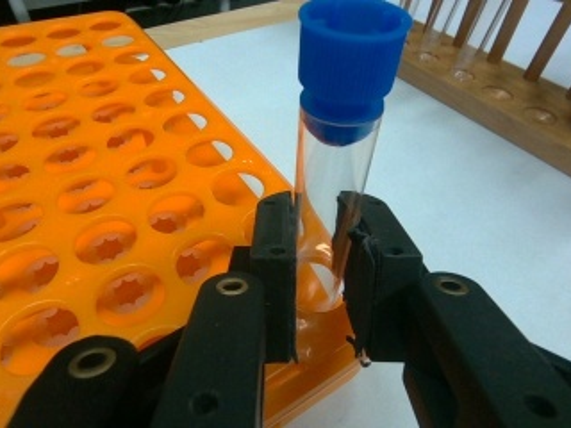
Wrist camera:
Operator: The point at (397, 138) or the tube at (336, 170), which one's closer?
Robot: That's the tube at (336, 170).
Operator: What's the spatial distance between the point at (65, 386) and the tube at (336, 170)?
Robot: The distance is about 2.2 inches.
Operator: What depth does the camera see the point at (523, 330) at?
Robot: The point at (523, 330) sits about 6.1 inches away.
Operator: Length of the straight line joining the point at (397, 138) and the point at (148, 82)?
Robot: 5.8 inches or so.
Operator: How far does the camera sit from the point at (148, 82)?
Robot: 7.2 inches or so.
Operator: How much greater is the camera distance to the point at (397, 86) than to the point at (65, 386)?
Robot: That's about 9.1 inches.
Operator: depth from camera for the point at (525, 154)
Robot: That's 9.3 inches.
Operator: Is distance camera to the point at (429, 63) smaller than 20 inches? Write 1 for yes and 0 for no.
Robot: 1
